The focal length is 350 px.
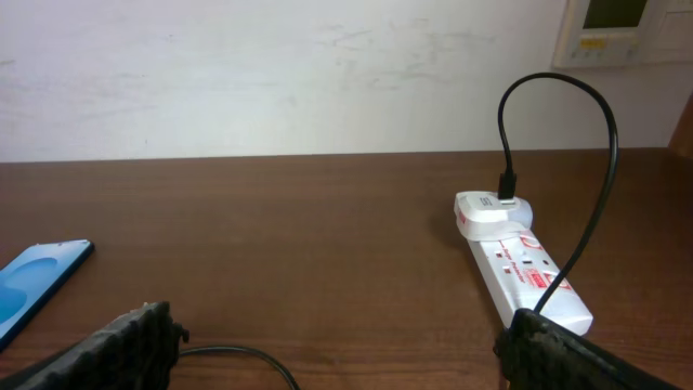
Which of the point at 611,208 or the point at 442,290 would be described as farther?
the point at 611,208

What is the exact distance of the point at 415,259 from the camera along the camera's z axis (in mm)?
377

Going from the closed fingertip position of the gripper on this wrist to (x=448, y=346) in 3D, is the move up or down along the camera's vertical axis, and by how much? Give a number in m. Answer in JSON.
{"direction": "down", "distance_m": 0.089}

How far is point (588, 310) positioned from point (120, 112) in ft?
2.297

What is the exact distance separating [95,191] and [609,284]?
0.673 meters

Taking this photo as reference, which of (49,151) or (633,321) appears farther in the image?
(49,151)

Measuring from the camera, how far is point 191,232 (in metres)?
0.433

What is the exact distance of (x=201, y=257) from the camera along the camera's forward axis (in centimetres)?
39.0

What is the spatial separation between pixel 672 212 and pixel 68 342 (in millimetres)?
675

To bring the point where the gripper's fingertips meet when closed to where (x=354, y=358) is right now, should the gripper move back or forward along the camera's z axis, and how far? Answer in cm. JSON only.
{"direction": "forward", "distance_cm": 18.1}

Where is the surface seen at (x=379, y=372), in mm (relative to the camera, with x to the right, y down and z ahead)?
(27, 135, 265)

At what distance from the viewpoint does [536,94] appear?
1.908 ft

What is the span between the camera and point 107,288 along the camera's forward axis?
349 millimetres

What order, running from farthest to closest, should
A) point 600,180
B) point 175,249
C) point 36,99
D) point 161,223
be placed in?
point 36,99 → point 600,180 → point 161,223 → point 175,249

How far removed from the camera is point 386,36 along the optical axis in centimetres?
53.5

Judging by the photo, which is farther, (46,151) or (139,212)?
(46,151)

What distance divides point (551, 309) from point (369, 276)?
0.160 metres

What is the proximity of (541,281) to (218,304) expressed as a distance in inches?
11.56

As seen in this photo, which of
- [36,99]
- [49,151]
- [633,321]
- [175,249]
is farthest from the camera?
[49,151]

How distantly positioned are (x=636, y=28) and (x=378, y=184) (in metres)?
0.444

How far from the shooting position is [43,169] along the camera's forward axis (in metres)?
0.614

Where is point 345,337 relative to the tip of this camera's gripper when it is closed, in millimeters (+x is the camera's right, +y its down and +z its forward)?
(2, 85, 198)

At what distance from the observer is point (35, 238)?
42.9cm

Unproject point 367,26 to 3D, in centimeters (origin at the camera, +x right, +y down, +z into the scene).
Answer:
(3.7, -25.2, 52.9)

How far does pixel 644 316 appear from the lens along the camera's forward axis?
11.91 inches

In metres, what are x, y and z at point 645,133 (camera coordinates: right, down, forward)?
(0.530, -0.105, 0.609)

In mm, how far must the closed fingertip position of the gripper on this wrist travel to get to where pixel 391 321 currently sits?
229
